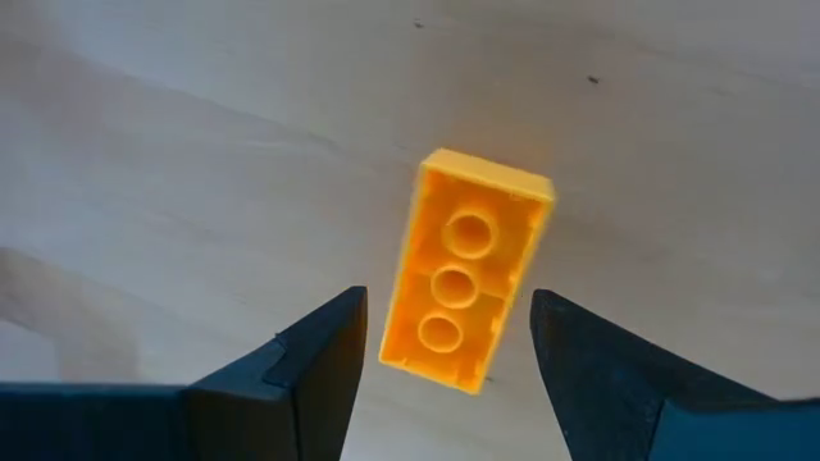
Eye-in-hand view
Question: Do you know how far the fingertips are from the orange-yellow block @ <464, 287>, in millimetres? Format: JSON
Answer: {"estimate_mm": 12}

